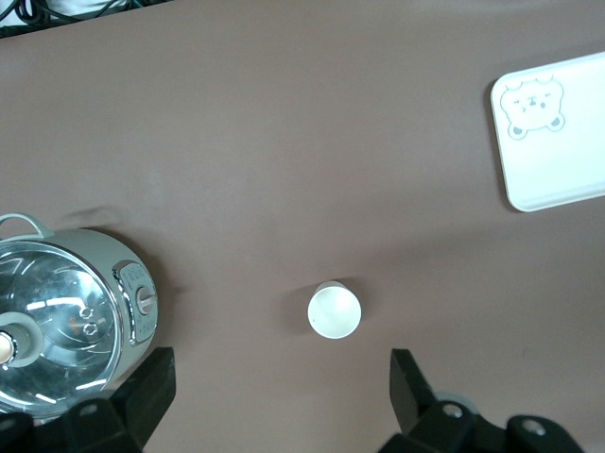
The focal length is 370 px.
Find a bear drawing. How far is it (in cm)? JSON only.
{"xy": [532, 104], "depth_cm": 58.4}
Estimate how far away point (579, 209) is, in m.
0.601
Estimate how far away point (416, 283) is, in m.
0.610
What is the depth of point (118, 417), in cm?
10.3
